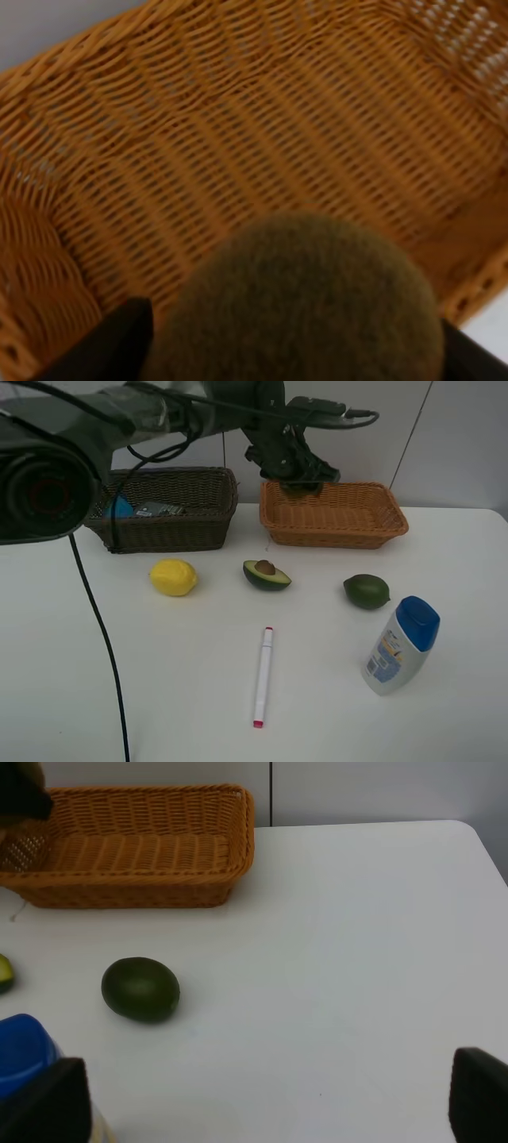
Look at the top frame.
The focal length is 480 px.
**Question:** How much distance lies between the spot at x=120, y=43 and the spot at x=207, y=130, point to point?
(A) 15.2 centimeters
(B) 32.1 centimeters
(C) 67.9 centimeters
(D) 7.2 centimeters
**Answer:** (D) 7.2 centimeters

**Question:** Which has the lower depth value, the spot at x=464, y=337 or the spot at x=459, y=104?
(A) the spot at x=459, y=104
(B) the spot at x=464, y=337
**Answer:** (B) the spot at x=464, y=337

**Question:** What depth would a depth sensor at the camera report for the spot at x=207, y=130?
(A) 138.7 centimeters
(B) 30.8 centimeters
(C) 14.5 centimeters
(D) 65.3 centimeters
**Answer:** (B) 30.8 centimeters

